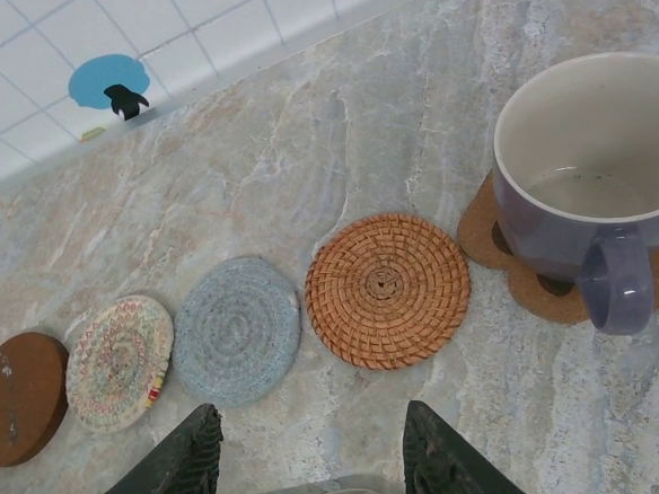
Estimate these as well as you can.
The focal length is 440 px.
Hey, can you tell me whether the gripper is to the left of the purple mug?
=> yes
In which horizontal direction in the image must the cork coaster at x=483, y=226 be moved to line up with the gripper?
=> left
